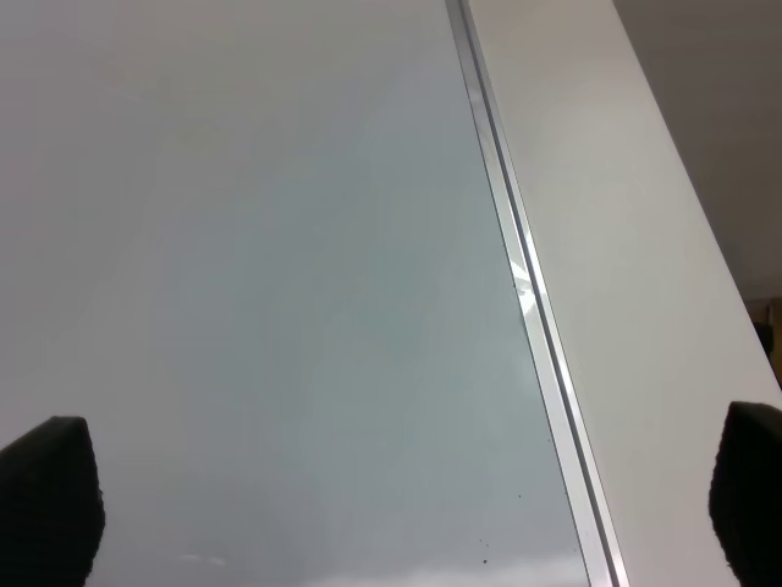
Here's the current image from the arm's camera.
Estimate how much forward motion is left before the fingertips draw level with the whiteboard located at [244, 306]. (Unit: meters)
0.297 meters.
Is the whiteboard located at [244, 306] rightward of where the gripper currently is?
No.
